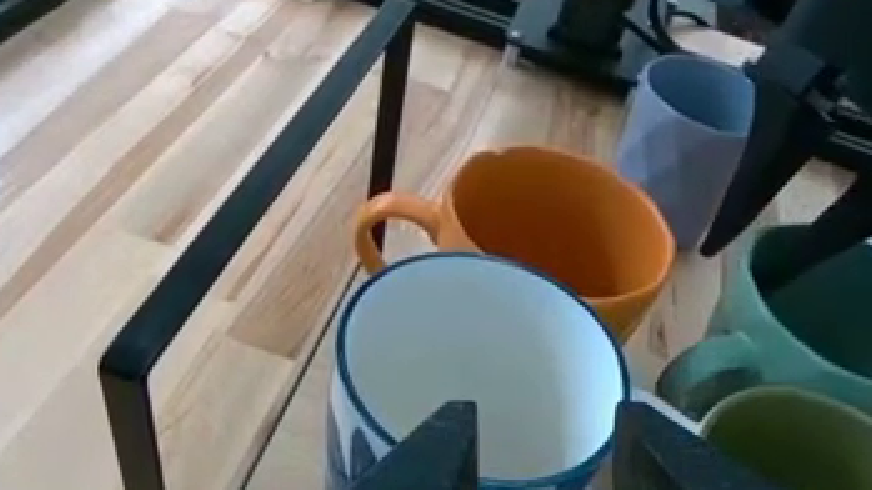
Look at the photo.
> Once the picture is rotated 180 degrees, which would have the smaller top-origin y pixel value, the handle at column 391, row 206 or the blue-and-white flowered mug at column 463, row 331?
the blue-and-white flowered mug
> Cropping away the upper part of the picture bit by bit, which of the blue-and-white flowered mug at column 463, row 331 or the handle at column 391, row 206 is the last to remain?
the blue-and-white flowered mug
